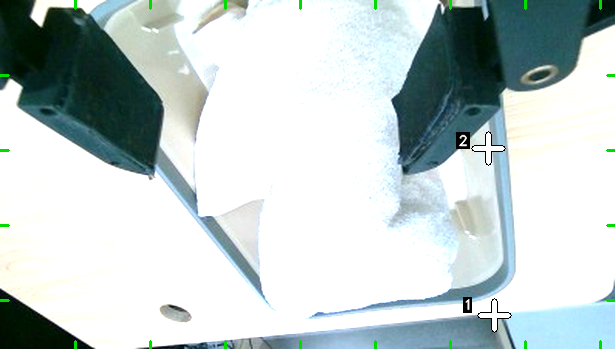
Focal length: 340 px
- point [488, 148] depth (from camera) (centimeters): 18.6
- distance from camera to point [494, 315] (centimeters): 125.8
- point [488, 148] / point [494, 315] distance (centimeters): 135.2
